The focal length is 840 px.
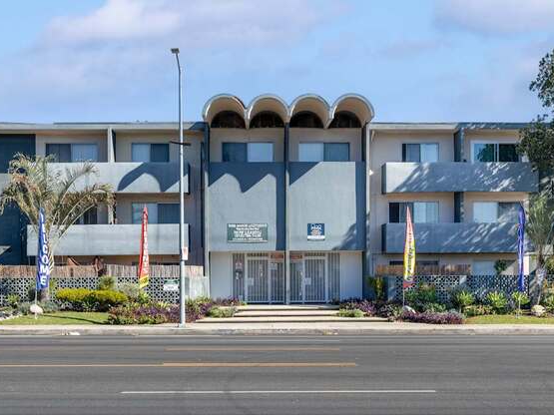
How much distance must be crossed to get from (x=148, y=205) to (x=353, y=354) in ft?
69.8

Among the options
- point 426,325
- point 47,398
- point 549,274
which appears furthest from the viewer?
point 549,274

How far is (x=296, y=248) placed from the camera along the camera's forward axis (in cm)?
3759

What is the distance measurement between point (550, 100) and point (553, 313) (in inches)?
337

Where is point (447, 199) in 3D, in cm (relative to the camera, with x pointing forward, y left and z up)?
(3862, -782, 39)

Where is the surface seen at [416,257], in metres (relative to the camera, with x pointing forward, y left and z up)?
(38.47, -6.37, -2.30)

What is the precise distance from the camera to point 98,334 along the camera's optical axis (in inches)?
1057

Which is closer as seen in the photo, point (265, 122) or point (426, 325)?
point (426, 325)

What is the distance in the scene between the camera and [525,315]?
3204 centimetres

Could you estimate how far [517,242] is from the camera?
34.7 metres

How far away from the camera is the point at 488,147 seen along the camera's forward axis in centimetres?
3873

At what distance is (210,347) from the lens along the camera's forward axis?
2082cm

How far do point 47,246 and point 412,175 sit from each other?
16041 mm

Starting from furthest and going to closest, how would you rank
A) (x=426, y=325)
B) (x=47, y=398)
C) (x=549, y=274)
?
(x=549, y=274) → (x=426, y=325) → (x=47, y=398)

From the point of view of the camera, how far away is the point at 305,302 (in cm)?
3831

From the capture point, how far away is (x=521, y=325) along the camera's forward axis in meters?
28.7

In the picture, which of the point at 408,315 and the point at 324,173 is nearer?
the point at 408,315

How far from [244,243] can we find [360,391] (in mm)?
24727

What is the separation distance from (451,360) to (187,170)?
72.1 feet

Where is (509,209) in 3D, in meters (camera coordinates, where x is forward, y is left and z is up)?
(38.66, -10.67, -0.11)

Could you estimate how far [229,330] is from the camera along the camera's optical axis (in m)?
27.4

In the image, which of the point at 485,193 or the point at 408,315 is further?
the point at 485,193

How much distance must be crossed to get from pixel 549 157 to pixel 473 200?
4.80 m
